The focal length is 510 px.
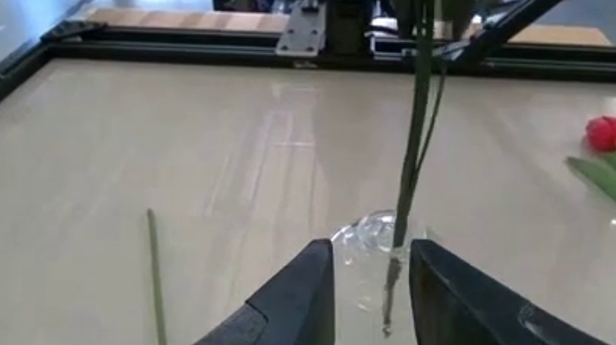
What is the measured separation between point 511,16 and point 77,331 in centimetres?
51.6

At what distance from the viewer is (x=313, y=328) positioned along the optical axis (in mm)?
71

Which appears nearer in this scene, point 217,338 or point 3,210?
point 217,338

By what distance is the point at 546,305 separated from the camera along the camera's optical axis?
0.33 metres

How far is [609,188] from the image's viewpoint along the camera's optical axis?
41.9cm

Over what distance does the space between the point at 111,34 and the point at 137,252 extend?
0.40 metres

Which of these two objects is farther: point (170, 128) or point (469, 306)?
point (170, 128)

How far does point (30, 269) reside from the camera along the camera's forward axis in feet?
1.16

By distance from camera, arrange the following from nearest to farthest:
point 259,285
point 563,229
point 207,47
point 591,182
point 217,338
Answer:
point 217,338 → point 259,285 → point 563,229 → point 591,182 → point 207,47

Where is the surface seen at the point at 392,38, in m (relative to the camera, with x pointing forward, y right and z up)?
(0.627, 0.106, 0.168)

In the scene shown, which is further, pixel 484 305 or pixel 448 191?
pixel 448 191

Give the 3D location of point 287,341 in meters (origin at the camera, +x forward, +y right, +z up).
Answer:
(0.064, -0.003, -0.022)

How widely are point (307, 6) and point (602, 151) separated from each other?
42.2cm

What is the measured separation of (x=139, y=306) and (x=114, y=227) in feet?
0.28

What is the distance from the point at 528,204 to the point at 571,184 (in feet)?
0.18

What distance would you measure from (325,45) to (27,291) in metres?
0.41

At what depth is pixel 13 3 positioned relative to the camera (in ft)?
10.28

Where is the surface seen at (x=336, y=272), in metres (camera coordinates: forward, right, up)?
(0.351, 0.020, -0.070)

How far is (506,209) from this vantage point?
404mm

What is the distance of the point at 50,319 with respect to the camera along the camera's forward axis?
1.050ft

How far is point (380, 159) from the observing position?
0.46 m

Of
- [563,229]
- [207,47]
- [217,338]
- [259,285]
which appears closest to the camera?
[217,338]

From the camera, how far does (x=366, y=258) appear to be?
36.0cm
